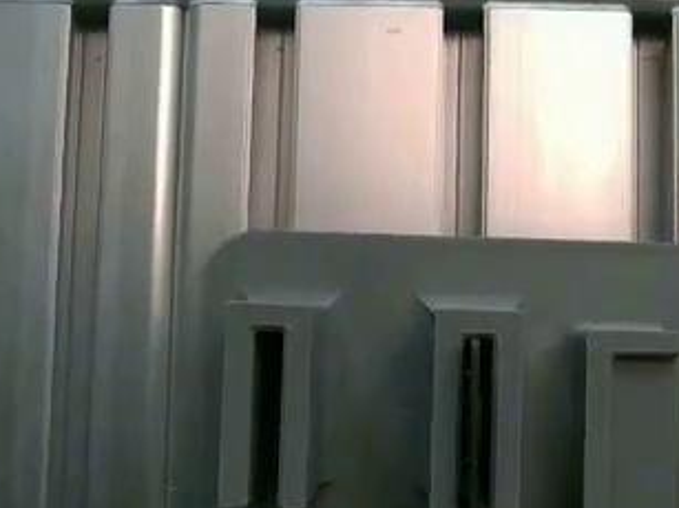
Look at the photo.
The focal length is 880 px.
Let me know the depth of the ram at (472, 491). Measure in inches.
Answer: 6.1
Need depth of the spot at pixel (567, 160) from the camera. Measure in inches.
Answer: 7.0
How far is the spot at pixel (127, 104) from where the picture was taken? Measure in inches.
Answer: 7.3
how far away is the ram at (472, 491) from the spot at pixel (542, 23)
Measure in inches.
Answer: 3.8
